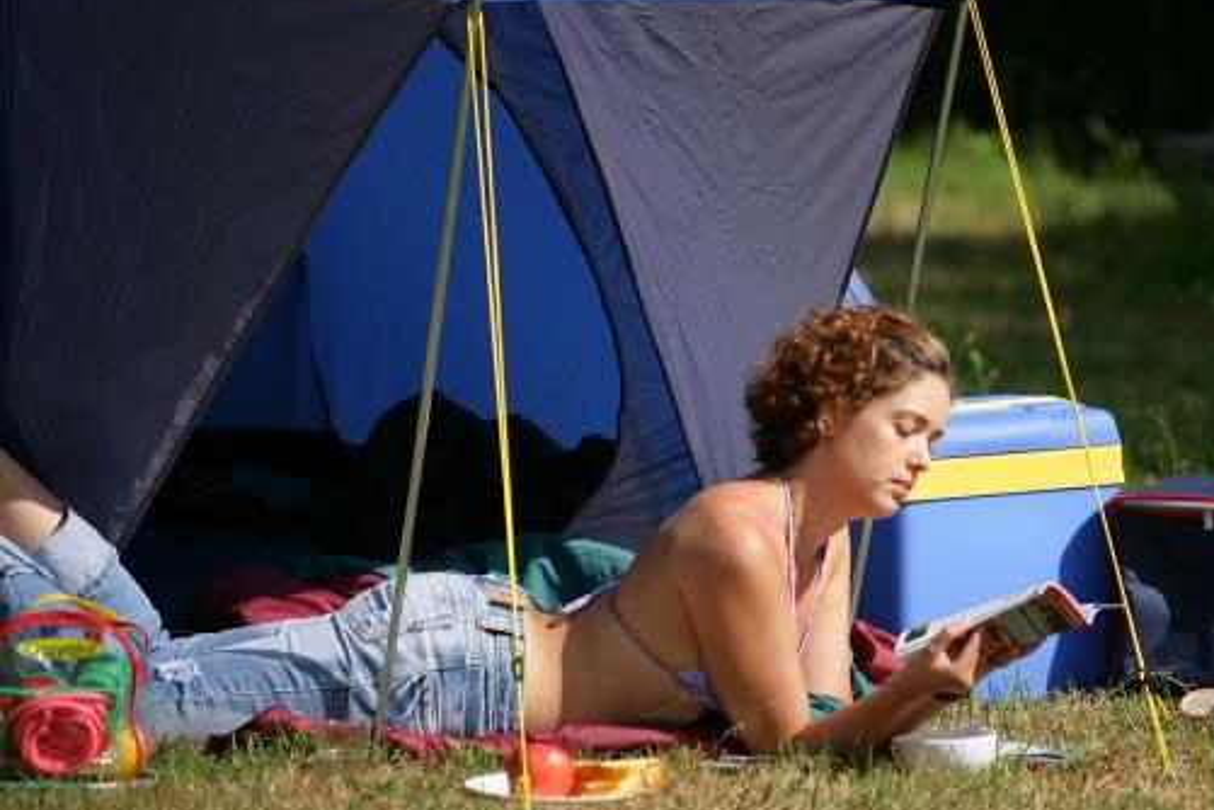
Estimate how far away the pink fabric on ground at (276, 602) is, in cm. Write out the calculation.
Endpoints: (192, 603), (387, 578)
Real span ≈ 34.7 cm
Span in the image = √((387 − 192)² + (603 − 578)²) = 197 px
Focal length ≈ 4800 px
Distance = focal length × real span / span in the image = 4800 × 34.7 / 197 = 845.5 cm
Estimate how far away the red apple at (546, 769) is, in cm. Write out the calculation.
Endpoints: (508, 769), (576, 769)
Real span ≈ 9.4 cm
Span in the image = 576 − 508 = 68 px
Distance = focal length × real span / span in the image = 4800 × 9.4 / 68 = 663.5 cm
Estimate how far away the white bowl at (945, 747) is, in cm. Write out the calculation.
Endpoints: (892, 743), (997, 748)
Real span ≈ 15.4 cm
Span in the image = √((997 − 892)² + (748 − 743)²) = 105 px
Distance = focal length × real span / span in the image = 4800 × 15.4 / 105 = 704.0 cm
